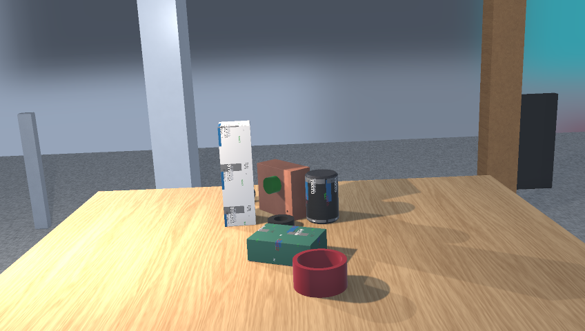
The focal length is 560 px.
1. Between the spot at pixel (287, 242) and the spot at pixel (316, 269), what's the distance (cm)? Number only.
14.2
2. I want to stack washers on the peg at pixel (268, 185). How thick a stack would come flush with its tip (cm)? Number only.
2.4
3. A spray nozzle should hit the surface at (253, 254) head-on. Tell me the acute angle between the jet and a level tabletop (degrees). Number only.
0
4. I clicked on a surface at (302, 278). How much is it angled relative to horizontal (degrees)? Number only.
90
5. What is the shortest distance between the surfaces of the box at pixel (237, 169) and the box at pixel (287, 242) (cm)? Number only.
12.4
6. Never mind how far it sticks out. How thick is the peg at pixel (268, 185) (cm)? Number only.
3.9
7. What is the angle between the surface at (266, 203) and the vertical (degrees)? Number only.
0
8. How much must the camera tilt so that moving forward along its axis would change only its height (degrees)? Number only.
77
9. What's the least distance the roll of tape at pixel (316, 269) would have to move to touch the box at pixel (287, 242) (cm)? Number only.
2.4
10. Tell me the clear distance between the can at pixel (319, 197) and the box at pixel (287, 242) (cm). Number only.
13.8
